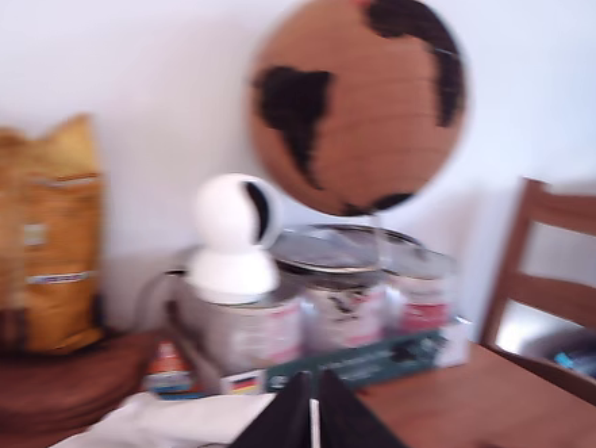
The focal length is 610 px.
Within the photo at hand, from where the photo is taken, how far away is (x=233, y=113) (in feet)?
2.554

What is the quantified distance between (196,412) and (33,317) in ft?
0.729

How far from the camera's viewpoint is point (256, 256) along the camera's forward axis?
0.645 meters

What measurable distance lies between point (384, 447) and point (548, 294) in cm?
88.2

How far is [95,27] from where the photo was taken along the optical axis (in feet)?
2.202

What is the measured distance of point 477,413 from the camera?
66.0cm

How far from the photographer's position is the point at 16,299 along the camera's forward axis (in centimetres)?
63.0

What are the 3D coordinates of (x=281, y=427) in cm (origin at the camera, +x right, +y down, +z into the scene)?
(-0.3, 3.4, 10.2)

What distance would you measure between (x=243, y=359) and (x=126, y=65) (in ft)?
1.164

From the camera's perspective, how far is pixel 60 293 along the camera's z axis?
651 millimetres

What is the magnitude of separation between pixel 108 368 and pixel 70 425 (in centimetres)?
7.2

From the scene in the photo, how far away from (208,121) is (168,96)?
59 mm

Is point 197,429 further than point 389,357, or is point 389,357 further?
point 389,357

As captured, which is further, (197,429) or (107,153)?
(107,153)

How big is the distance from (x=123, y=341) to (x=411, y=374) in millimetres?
344

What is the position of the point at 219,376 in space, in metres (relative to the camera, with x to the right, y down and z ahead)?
(-0.078, 0.152, 0.602)

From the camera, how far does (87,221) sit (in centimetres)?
66.1

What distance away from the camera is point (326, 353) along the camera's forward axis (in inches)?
26.25

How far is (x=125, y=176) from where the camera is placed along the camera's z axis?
733 mm

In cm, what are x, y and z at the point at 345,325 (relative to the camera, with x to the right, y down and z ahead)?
(5.3, 11.5, 68.8)
